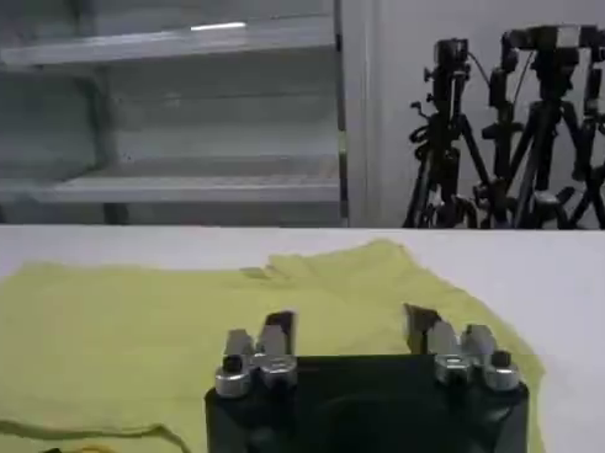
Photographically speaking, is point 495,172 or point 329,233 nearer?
point 329,233

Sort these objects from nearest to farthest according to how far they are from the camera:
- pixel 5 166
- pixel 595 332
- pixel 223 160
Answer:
pixel 595 332
pixel 5 166
pixel 223 160

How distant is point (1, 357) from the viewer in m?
0.344

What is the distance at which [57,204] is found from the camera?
4.347 feet

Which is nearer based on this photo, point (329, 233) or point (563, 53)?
point (329, 233)

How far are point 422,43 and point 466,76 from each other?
19.45 inches

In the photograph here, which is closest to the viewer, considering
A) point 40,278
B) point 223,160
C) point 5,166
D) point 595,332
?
point 595,332

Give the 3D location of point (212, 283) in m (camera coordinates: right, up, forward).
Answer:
(-0.091, -0.059, 0.430)

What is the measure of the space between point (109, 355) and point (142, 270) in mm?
154

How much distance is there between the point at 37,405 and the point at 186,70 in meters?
1.295

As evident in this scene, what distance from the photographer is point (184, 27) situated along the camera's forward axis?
1.384 m

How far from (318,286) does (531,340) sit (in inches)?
7.71

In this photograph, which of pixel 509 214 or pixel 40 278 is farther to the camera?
pixel 509 214

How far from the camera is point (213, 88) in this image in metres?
1.392

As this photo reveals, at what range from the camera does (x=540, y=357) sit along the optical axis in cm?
27.5

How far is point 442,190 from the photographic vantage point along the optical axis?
0.981 m

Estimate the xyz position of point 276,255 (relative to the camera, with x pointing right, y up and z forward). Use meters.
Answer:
(-0.028, -0.033, 0.464)

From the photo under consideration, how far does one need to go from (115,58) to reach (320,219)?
2.409 feet

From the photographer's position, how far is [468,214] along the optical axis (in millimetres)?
1046

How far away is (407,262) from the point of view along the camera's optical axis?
42.7 centimetres

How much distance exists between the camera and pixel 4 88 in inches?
46.61

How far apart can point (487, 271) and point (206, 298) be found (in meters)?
0.285

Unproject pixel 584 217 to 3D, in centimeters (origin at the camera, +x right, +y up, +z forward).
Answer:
(85.8, 2.9, 115.4)
